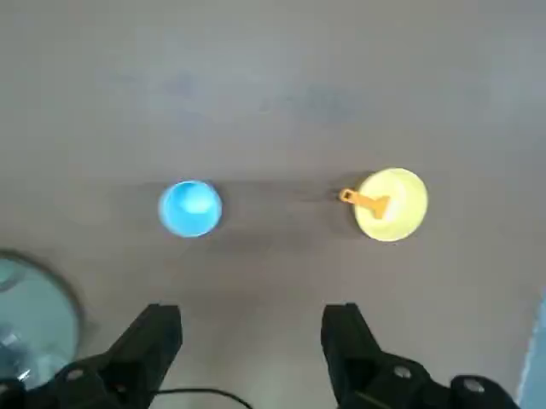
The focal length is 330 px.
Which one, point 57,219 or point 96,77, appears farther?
point 57,219

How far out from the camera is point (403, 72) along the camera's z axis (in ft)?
1.700

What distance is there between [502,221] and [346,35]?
44.1cm

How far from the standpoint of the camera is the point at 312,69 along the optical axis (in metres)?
0.498

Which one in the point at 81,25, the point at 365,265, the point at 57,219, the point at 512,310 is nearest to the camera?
the point at 81,25

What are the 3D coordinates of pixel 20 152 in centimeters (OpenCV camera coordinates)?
(-36.6, -8.1, 47.0)

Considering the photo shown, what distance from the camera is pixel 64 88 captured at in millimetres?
457

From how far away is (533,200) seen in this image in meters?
0.606

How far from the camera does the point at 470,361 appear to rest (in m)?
0.679

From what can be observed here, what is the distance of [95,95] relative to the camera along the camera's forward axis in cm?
46.5

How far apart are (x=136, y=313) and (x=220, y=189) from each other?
0.253 meters

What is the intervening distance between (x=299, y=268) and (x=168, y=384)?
32.1 centimetres

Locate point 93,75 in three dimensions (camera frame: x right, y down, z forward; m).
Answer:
(-0.255, -0.186, 0.459)

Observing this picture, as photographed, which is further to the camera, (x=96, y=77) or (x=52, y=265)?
(x=52, y=265)

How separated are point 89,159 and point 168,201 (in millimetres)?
144

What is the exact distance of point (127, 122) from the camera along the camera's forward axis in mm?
479

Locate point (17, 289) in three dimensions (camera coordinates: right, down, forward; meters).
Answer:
(-0.344, 0.109, 0.436)

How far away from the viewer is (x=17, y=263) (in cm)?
47.2

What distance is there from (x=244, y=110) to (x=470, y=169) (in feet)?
1.322

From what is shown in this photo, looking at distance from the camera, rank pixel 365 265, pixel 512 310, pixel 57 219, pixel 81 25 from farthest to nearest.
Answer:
1. pixel 512 310
2. pixel 365 265
3. pixel 57 219
4. pixel 81 25

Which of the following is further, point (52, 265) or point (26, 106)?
point (52, 265)

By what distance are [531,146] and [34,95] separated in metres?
0.800

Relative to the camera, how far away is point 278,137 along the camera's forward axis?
1.687 ft
